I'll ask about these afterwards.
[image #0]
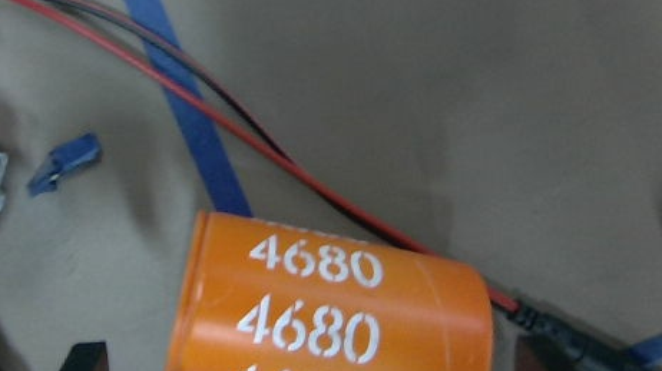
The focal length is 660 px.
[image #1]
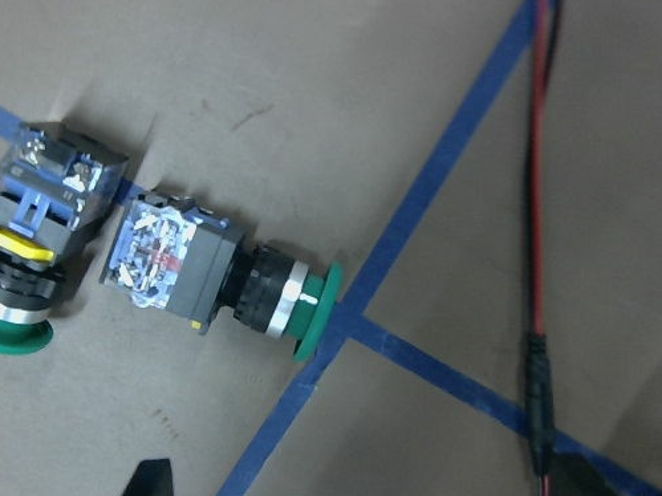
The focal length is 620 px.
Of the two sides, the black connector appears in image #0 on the right.
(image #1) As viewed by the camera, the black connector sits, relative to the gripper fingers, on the right.
